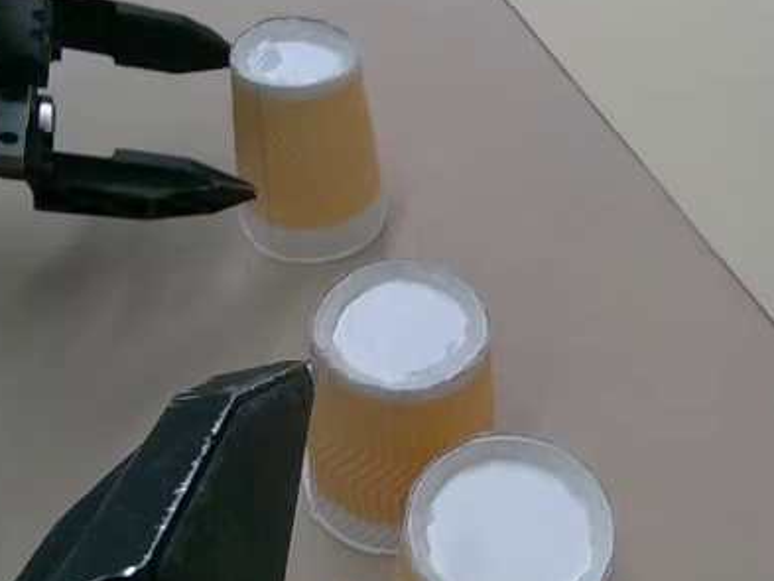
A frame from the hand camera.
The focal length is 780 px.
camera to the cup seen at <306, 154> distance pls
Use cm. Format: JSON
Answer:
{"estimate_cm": 31.5}
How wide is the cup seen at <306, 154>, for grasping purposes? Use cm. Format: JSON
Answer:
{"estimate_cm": 5.5}
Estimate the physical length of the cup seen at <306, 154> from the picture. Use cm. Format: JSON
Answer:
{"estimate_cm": 10.1}
